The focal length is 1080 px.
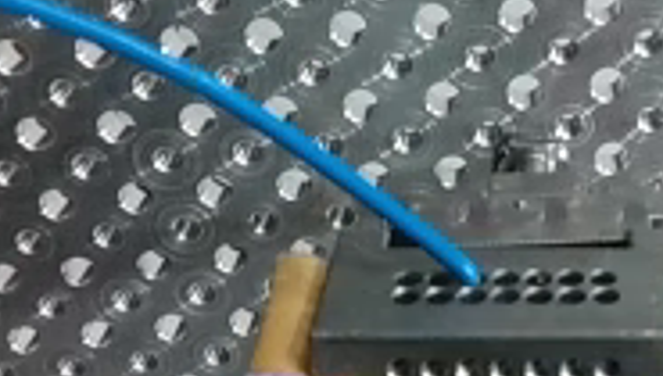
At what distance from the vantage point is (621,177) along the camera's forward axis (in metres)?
0.264

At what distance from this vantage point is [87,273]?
0.982 ft

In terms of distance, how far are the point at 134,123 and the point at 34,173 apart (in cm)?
3.0

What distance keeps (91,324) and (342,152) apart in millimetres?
88

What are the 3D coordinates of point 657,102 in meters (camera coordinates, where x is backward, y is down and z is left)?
(-0.253, -0.021, -0.079)

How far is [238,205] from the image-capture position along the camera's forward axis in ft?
0.925

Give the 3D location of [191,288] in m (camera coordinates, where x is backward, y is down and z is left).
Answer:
(-0.296, 0.026, 0.036)

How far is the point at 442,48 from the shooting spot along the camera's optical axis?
0.833 ft

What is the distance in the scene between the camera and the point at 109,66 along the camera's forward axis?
0.873 feet

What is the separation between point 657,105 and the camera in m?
0.254

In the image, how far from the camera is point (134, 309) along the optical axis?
0.987ft

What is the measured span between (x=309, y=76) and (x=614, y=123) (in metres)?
0.075

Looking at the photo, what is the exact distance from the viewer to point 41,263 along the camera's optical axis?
0.975 ft

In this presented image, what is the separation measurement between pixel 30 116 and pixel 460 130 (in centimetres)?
10.5

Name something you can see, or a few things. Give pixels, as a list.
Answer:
- blue cable (141, 51)
- connector (503, 327)
